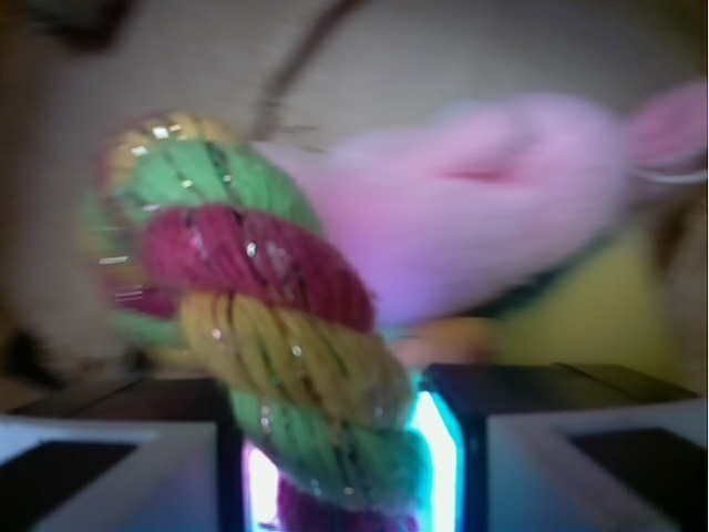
<question>Estimate how far from the lens point column 44, row 36 is. Report lengths in centimetres.</question>
<answer>10.4 centimeters</answer>
<question>Looking at this photo, what's the depth of point column 79, row 43, in centimetres?</question>
<answer>10.5 centimeters</answer>
<question>Estimate depth: point column 425, row 75. Report lengths in centimetres.</question>
<answer>9.1 centimeters</answer>
<question>For this image, determine the depth of point column 60, row 265. Report lengths in centimetres.</question>
<answer>11.2 centimeters</answer>
<question>Need depth of point column 460, row 33 from the camera. Report lengths in centimetres.</question>
<answer>8.7 centimeters</answer>
<question>Where along the depth axis is point column 311, row 75, counting from the camera, in centimetres?</question>
<answer>9.7 centimeters</answer>
<question>Tell me the distance from the viewpoint to point column 473, row 21. Report lengths in centimetres.</question>
<answer>8.6 centimeters</answer>
